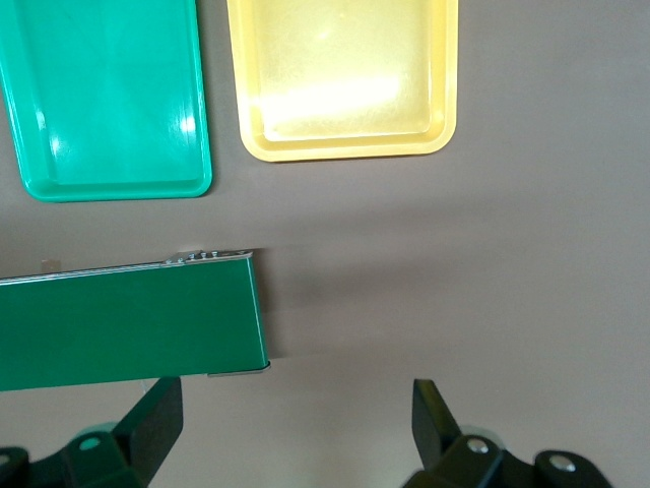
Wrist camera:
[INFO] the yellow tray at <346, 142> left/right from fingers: Right by 3.9 cm.
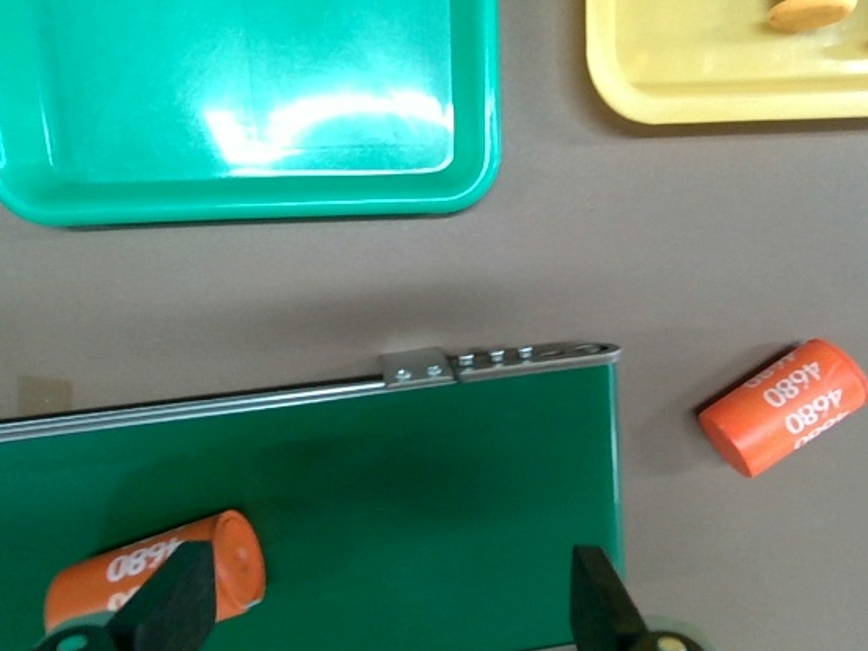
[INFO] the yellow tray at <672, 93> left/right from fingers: Right by 13.5 cm.
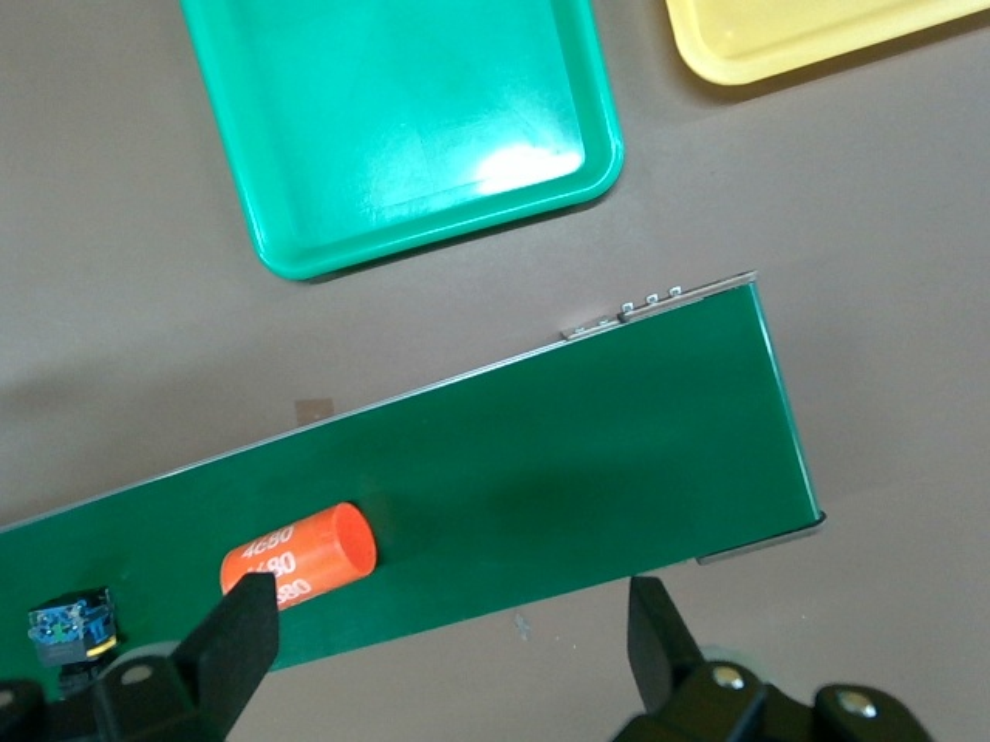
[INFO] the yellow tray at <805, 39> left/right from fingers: Right by 20.1 cm.
